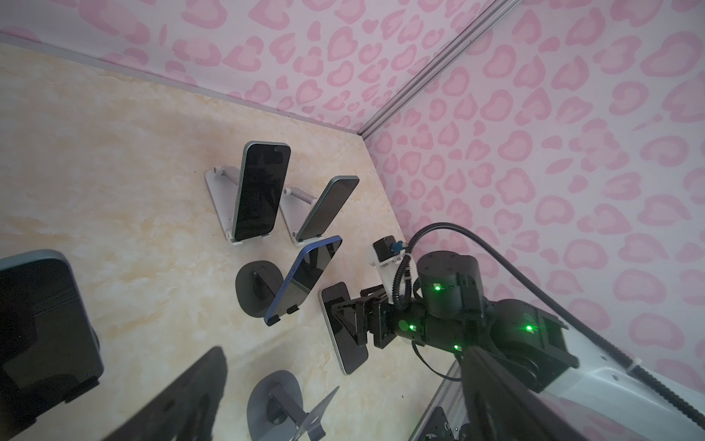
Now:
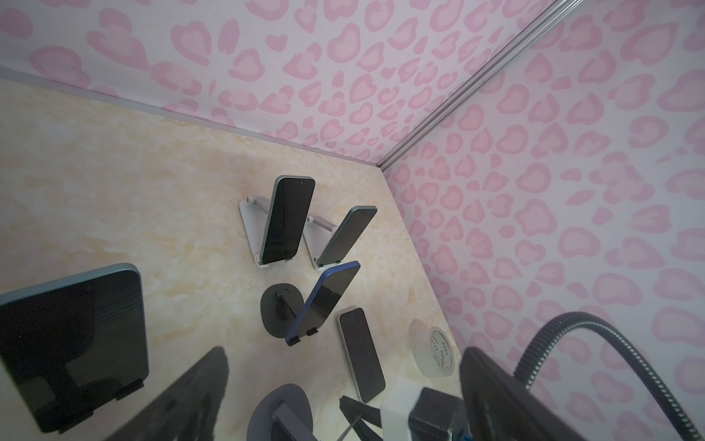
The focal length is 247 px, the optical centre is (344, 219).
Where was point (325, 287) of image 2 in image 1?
[305, 262]
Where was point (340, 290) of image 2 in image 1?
[322, 265]
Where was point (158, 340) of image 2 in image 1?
[116, 330]
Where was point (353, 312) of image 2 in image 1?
[335, 287]
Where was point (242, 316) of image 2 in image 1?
[215, 297]
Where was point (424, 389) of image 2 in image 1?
moved
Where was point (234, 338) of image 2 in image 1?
[208, 322]
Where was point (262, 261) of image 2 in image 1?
[235, 238]
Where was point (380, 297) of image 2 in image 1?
[362, 270]
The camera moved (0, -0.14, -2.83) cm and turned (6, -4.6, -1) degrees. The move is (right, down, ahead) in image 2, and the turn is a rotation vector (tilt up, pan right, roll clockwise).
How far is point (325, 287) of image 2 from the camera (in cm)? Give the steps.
Match in image 1: (305, 262)
Lens distortion: small
With the camera's turn undone = (305, 262) rotated by (-6, 4.6, 1) degrees = (323, 288)
Shift in x = 323 - 325 = -2 px, too small to triangulate
Depth ≈ 31.6 cm
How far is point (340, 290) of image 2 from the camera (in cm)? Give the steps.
Match in image 1: (322, 265)
Lens distortion: small
With the camera's turn undone = (322, 265) rotated by (-6, 4.6, 1) degrees = (341, 292)
Shift in y = 292 - 290 = 2 px, too small to triangulate
Depth ≈ 36.1 cm
